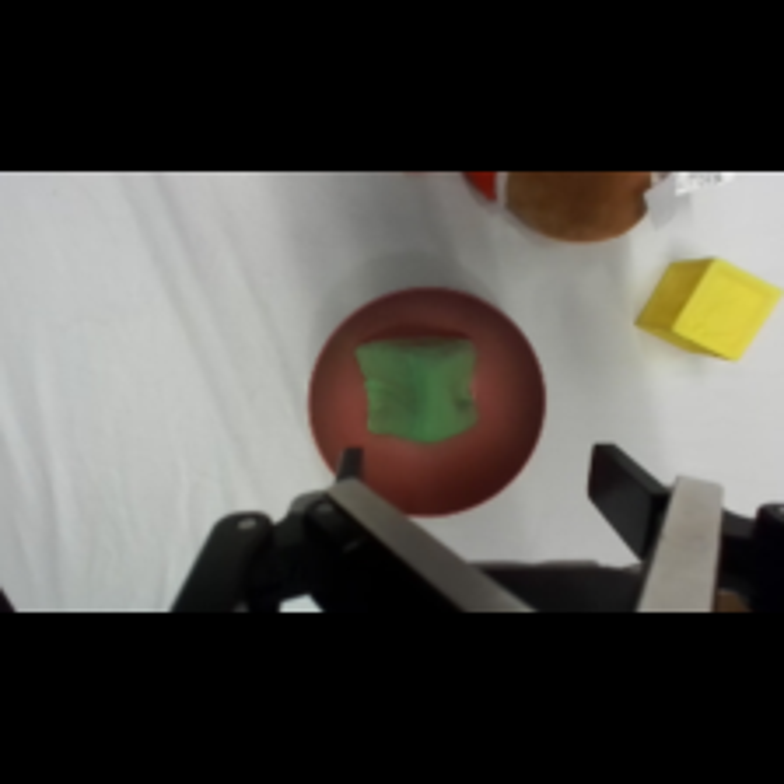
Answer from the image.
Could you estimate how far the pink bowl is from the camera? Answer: 34.0 cm
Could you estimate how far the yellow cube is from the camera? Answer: 29.5 cm
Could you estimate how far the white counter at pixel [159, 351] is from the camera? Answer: 36.4 cm
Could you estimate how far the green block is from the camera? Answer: 33.7 cm
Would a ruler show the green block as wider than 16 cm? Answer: no
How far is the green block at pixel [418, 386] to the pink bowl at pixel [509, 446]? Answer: 8.8 cm
